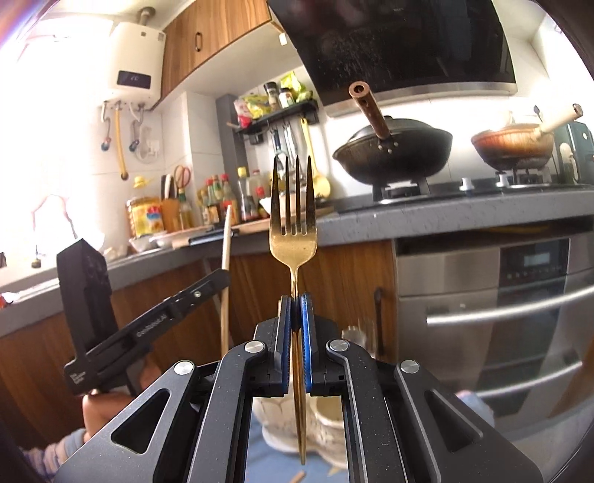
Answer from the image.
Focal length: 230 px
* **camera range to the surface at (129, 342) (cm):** 10.9
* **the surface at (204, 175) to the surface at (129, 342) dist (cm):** 101.1
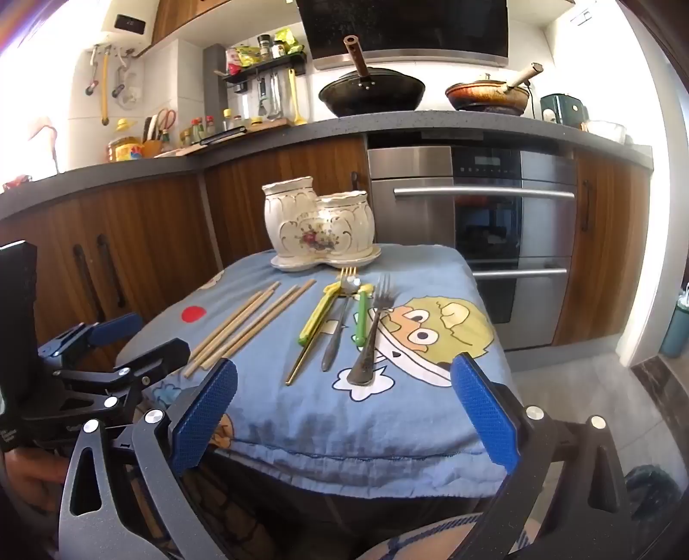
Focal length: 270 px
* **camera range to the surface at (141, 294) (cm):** 45.5
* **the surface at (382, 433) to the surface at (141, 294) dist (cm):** 56.3
